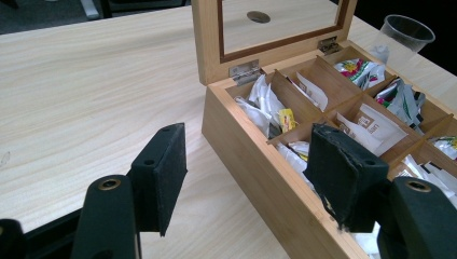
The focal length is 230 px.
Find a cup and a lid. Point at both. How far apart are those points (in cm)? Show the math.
Cup: at (413, 29), depth: about 34.5 cm
Lid: at (264, 31), depth: about 44.5 cm
Gap in the image plane: about 21.0 cm
Depth gap = 44.5 - 34.5 = 10.0 cm
Distance = sqrt(gap in the image plane^2 + depth gap^2) = sqrt(21.0^2 + 10.0^2) = 23.3 cm
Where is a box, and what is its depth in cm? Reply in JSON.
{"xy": [305, 52], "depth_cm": 28.0}
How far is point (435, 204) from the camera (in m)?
0.058
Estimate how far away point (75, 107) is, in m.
0.271
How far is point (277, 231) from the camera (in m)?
0.209
